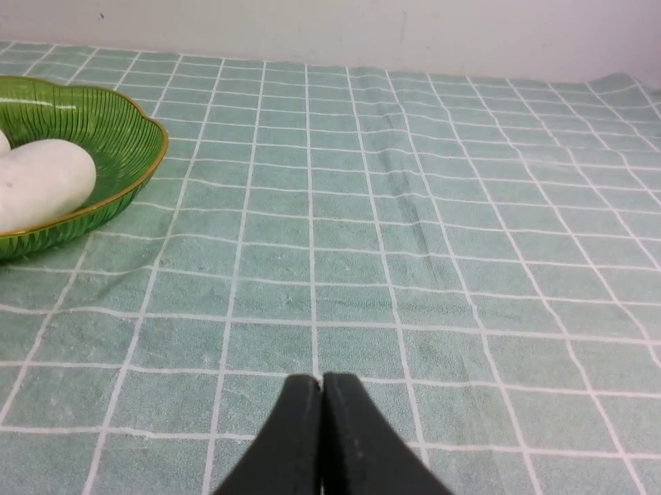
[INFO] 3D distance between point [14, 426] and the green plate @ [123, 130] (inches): 10.6
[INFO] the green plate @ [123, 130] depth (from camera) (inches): 18.9
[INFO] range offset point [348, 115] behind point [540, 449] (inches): 12.7
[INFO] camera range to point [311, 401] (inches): 4.0
